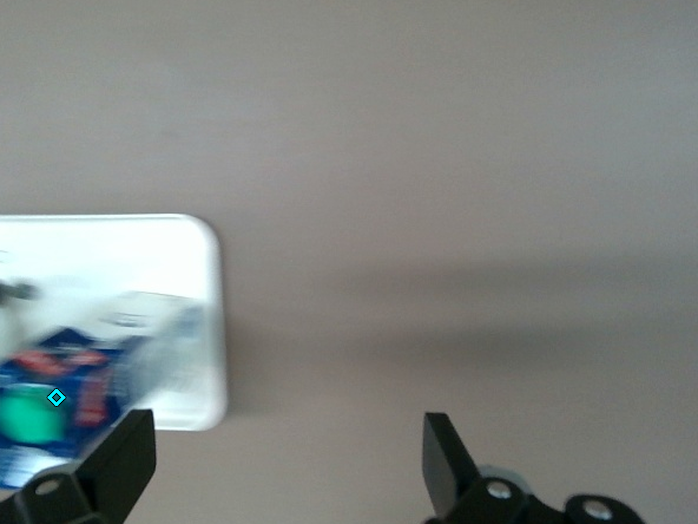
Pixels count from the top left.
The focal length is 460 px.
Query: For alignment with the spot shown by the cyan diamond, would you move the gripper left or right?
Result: left
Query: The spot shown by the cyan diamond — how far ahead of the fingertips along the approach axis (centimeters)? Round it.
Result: 10 cm
